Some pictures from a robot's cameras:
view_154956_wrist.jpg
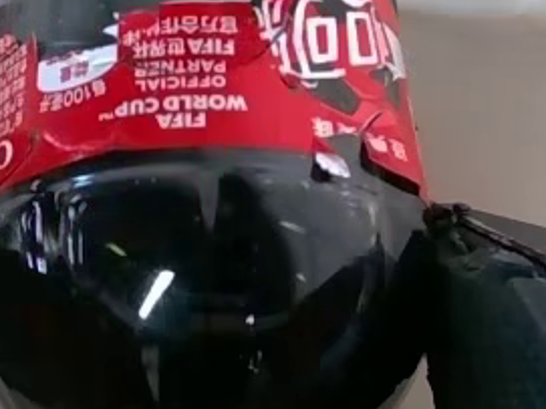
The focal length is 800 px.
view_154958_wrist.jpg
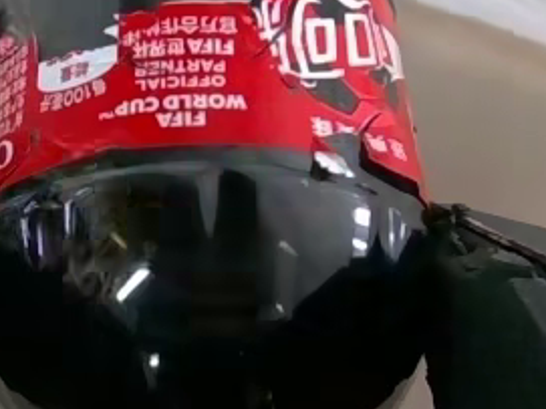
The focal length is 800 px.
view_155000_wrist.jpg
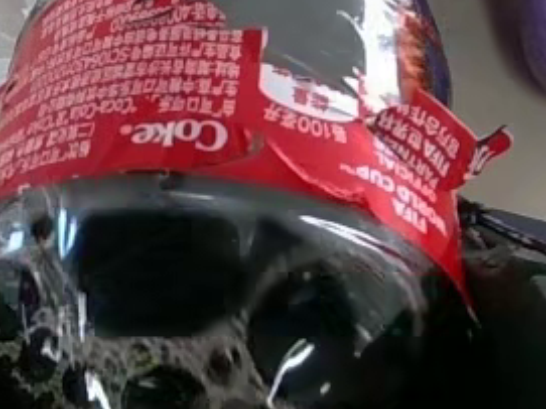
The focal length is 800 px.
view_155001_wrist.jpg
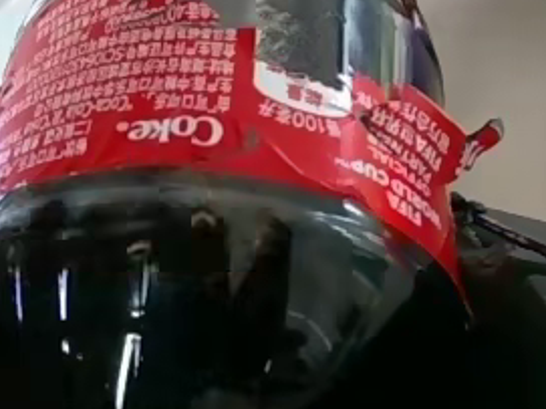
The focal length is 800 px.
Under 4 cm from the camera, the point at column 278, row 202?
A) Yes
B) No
B
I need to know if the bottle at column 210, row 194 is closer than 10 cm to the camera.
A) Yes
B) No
A
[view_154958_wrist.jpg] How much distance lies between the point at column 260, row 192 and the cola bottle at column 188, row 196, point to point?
0.7 cm
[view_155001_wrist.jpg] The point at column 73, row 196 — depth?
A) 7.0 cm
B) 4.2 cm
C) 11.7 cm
A
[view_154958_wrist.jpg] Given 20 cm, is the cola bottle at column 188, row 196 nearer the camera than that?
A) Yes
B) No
A
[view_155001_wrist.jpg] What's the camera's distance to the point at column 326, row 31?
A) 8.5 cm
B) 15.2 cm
A
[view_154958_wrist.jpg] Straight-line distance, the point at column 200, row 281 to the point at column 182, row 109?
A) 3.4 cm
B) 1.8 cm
B
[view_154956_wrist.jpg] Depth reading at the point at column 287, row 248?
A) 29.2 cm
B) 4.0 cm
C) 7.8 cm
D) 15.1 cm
C
